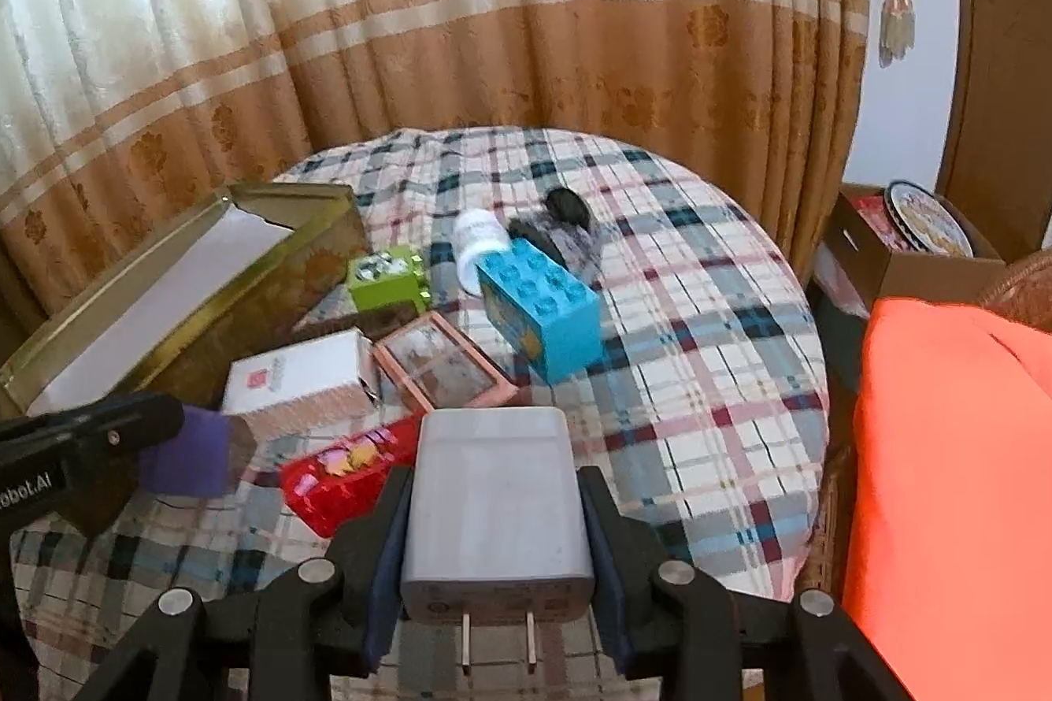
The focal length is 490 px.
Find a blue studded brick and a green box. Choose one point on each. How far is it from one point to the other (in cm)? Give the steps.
Blue studded brick: at (536, 303), depth ≈ 20.6 cm
Green box: at (379, 278), depth ≈ 26.1 cm
Offset across the image ≈ 8.4 cm
Depth offset = 26.1 - 20.6 = 5.5 cm
Distance = √(offset across the image² + depth offset²) = √(8.4² + 5.5²) = 10.0 cm
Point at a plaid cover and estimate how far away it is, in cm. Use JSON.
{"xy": [703, 409], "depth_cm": 18.8}
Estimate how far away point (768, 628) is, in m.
0.064
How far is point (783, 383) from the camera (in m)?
0.187
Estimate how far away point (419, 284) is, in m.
0.268
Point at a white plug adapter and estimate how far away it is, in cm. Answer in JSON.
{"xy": [497, 534], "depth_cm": 9.4}
